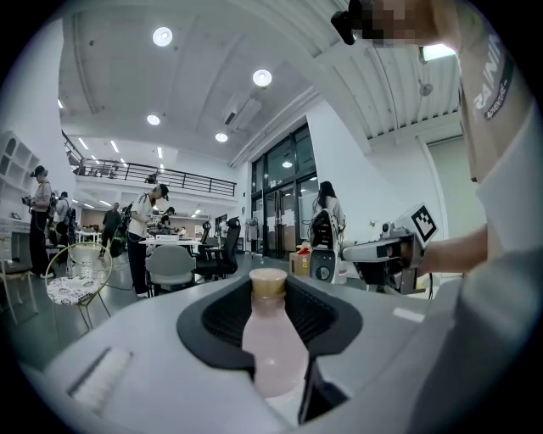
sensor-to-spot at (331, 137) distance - 2.7 m
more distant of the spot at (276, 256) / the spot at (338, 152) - the spot at (276, 256)
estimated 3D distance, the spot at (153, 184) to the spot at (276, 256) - 5.5 m
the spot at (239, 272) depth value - 2.8 m
